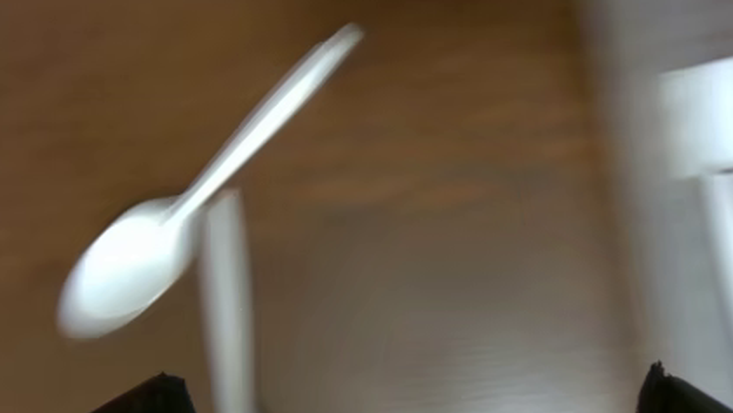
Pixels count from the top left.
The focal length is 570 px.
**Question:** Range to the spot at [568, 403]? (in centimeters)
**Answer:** roughly 24.4 cm

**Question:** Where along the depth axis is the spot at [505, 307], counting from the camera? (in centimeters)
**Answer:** roughly 24.4 cm

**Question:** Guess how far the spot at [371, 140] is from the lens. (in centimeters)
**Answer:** roughly 24.5 cm

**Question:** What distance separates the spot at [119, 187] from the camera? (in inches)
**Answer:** roughly 10.3 in

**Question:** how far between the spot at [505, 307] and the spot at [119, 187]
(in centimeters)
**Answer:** roughly 18.0 cm

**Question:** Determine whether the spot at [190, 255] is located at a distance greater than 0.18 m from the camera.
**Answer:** yep

